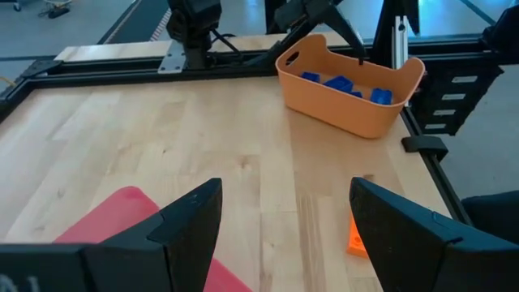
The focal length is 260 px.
With +z pointing forward from the camera, does the blue block at (337, 82) have the lesser z coordinate compared with the orange block at (355, 248)?
A) no B) yes
A
If an ultrasonic sensor beside the lens pinged both, which echo would return last: the orange block at (355, 248) or the blue block at (337, 82)?
A) the orange block B) the blue block
B
